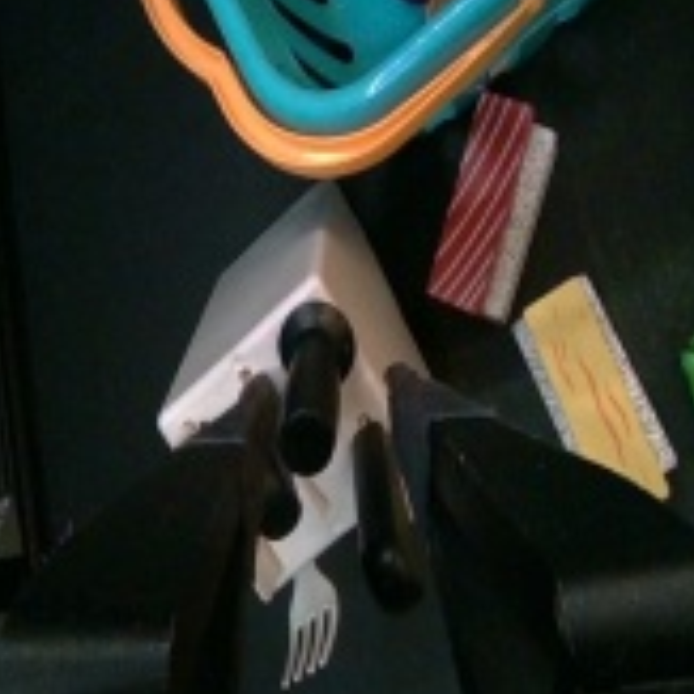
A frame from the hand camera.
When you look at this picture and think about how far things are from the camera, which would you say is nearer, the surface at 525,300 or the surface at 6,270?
Looks like the surface at 525,300.
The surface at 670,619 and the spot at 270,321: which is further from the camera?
I think the spot at 270,321.
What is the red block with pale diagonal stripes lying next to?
It is lying next to a yellow block with reddish squiggles.
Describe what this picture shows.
On a dark surface, a white block holding black-handled utensils sits between a gripper's dark fingers, with a pale fork, a teal and orange basket, a red striped block and a yellow block around it.
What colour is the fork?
The fork is white.
